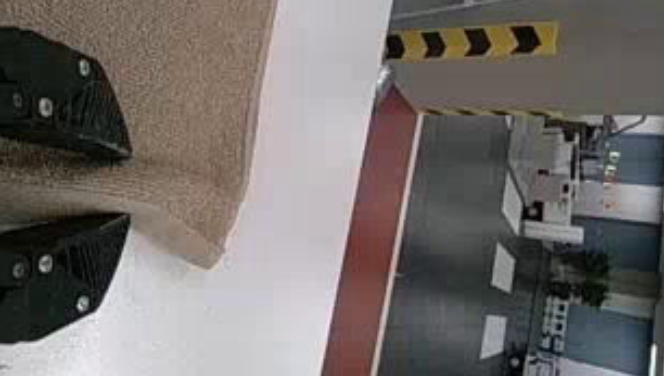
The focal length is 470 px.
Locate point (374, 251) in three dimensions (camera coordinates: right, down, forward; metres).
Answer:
(0.230, 0.351, 2.675)

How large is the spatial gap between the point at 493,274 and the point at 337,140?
6229 mm

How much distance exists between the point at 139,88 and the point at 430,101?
262.5 centimetres

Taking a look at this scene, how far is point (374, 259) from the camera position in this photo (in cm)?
268.7

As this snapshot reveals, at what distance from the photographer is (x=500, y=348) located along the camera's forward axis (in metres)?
7.192

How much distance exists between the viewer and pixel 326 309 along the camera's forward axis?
1.265ft

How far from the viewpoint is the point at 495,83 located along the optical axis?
92.48 inches

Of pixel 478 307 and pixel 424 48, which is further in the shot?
pixel 478 307

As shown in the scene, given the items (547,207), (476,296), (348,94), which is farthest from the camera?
(547,207)

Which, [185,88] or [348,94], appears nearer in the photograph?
[185,88]

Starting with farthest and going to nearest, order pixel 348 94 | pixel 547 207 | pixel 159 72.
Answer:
1. pixel 547 207
2. pixel 348 94
3. pixel 159 72

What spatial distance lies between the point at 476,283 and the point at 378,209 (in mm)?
3065

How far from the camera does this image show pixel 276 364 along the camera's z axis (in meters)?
0.330

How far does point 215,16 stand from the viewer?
0.249 metres

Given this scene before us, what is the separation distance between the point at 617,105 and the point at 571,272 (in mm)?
12428

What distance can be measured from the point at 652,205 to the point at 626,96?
12574mm

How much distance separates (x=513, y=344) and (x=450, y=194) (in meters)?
5.635

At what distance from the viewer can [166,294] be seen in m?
0.236

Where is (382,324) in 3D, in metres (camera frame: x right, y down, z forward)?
(0.305, 0.835, 2.927)

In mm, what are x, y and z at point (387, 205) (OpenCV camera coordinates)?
(314, 99, 2783)

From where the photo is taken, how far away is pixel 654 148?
12.914 metres

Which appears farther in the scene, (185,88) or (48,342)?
(185,88)

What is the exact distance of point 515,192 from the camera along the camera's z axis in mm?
7153
